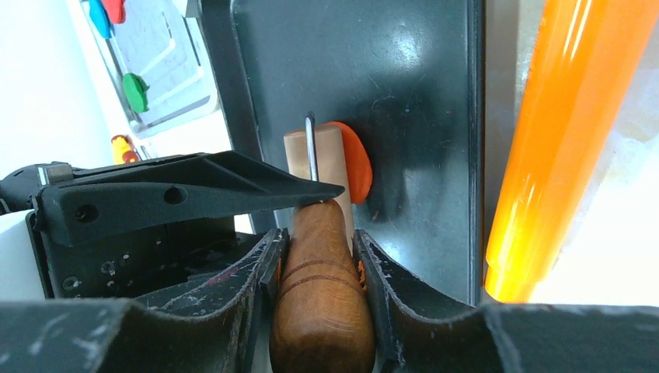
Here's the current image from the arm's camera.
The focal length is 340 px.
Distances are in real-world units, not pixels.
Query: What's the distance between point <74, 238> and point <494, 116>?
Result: 20 cm
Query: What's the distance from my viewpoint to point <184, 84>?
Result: 41 cm
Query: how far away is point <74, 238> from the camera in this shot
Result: 13 cm
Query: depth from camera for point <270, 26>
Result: 27 cm
